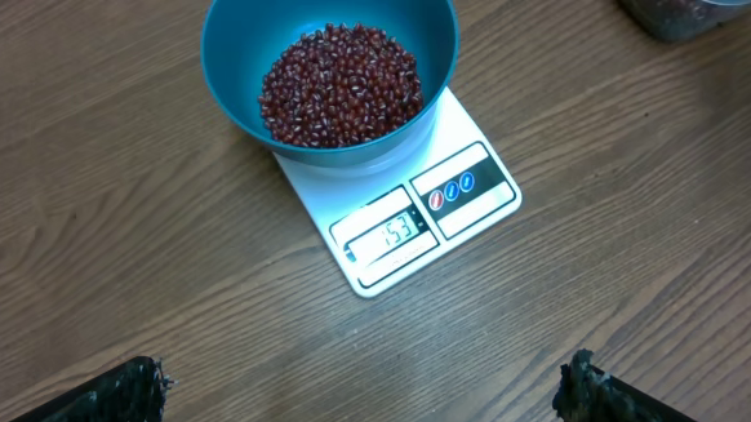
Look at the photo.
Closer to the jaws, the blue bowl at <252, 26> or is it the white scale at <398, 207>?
The white scale
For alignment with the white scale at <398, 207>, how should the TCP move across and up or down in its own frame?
Right by 1.0 inches, down by 2.1 inches
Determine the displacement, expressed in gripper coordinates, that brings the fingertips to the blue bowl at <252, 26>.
Left by 3.3 inches, up by 2.9 inches, forward by 10.7 inches
